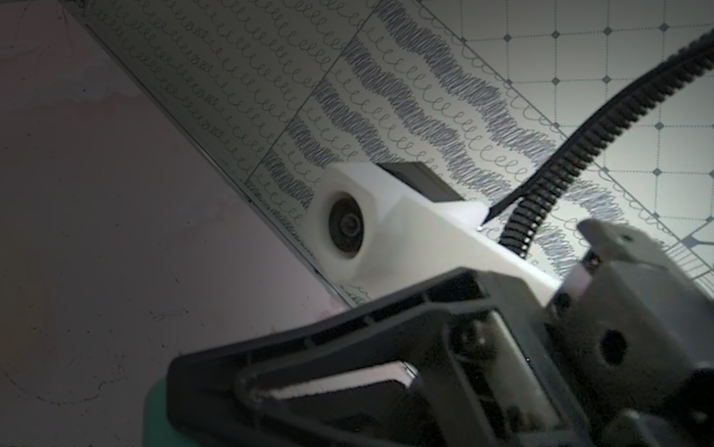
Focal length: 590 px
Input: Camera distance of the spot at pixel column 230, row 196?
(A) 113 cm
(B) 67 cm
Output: (B) 67 cm
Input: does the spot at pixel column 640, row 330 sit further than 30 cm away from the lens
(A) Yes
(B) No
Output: (B) No
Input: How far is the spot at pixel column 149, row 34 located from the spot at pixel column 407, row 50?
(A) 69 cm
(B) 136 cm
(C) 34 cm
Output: (C) 34 cm
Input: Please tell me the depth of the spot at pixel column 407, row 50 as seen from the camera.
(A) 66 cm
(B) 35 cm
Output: (A) 66 cm
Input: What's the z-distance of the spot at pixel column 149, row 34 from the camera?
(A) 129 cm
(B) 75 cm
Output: (B) 75 cm
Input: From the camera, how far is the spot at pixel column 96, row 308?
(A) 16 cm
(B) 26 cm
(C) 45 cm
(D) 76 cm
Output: (C) 45 cm
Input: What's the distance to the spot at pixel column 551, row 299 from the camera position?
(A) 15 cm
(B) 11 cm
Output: (A) 15 cm
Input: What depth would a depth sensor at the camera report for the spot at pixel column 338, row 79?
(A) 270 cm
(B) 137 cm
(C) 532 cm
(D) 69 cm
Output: (D) 69 cm
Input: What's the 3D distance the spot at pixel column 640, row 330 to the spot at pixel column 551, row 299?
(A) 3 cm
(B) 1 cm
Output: (A) 3 cm
